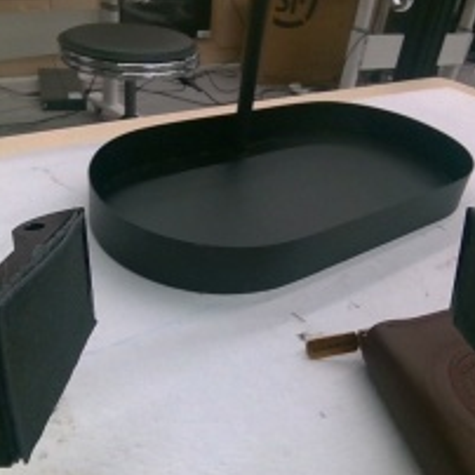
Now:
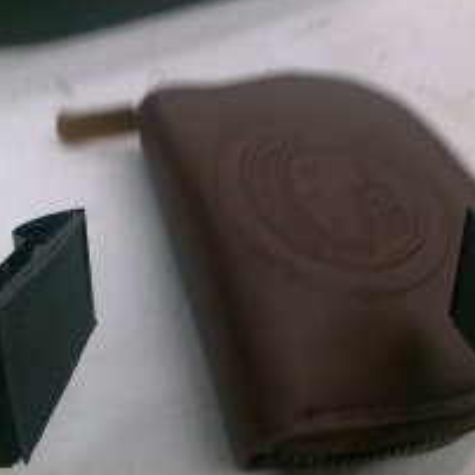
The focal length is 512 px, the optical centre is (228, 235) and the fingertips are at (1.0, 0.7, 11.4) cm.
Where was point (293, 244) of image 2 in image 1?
out of view
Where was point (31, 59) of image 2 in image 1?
[273, 299]
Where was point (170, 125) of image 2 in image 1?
[392, 346]
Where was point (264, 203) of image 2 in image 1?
[470, 401]
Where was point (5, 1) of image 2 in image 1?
[262, 264]
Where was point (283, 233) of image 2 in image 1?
out of view
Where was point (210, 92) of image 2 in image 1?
[413, 327]
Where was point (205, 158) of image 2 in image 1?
[424, 368]
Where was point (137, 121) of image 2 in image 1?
[360, 344]
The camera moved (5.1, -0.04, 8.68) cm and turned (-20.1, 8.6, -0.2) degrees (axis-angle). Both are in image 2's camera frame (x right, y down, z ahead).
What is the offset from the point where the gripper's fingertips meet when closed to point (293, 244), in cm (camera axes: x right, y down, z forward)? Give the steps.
Same point in image 1: out of view, so can't triangulate
Depth ≈ 10.1 cm
Right of the camera = (x - centre x) · depth / focal length = (293 - 228) · 10.1 / 512 = 1.3 cm
Down from the camera = (y - centre y) · depth / focal length = (244 - 235) · 10.1 / 512 = 0.2 cm
Offset = (right, down, depth) - fingertips = (1.3, 0.2, 10.1) - (1.0, 0.7, 11.4) = (0.3, -0.5, -1.3) cm
Would closing now pinch that exact spot? yes
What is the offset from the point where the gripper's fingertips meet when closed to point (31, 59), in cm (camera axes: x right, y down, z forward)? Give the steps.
Same point in image 1: (273, 299)
Lens distortion: small
With the camera's turn undone = (273, 299) rotated by (20.1, -8.6, 0.2) degrees = (195, 117)
Disparity in x = 195 - 31 = 164 px
Pixels from centre = 195 - 228 = -33 px
Depth = (focal length · move right - pixels from centre · move ahead) / disparity = (512 · 5.1 - (-33) · 8.68) / 164 = (2611.2 - (-286.44)) / 164 = 2897.64 / 164 = 17.7 cm
Right of the camera = (x - centre x) · depth / focal length = (31 - 228) · 17.7 / 512 = -6.8 cm
Down from the camera = (y - centre y) · depth / focal length = (59 - 235) · 17.7 / 512 = -6.1 cm
Offset = (right, down, depth) - fingertips = (-6.8, -6.1, 17.7) - (1.0, 0.7, 11.4) = (-7.8, -6.8, 6.3) cm
Would closing now pinch that exact spot? no
